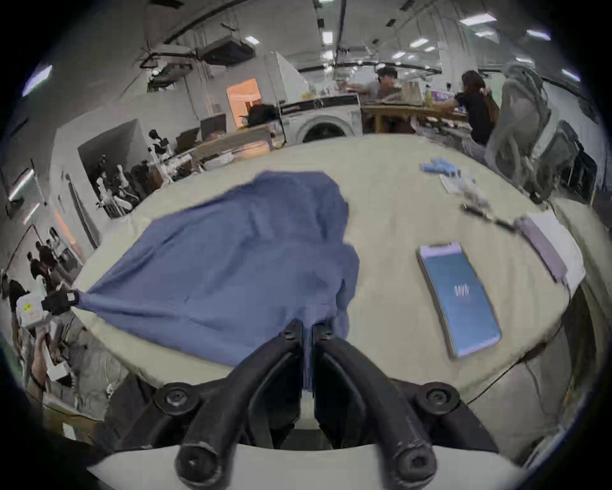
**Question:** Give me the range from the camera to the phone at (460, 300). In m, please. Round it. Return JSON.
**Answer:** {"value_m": 0.15}

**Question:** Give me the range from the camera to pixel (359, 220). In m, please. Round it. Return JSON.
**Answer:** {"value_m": 0.29}

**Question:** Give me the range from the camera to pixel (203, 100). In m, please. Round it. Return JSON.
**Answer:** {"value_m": 3.88}

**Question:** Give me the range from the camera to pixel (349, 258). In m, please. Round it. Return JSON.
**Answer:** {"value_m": 0.23}

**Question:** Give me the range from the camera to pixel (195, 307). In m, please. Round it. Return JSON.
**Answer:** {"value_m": 0.21}

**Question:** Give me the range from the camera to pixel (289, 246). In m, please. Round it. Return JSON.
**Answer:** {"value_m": 0.26}

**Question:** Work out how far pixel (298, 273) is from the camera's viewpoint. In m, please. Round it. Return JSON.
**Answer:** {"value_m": 0.22}

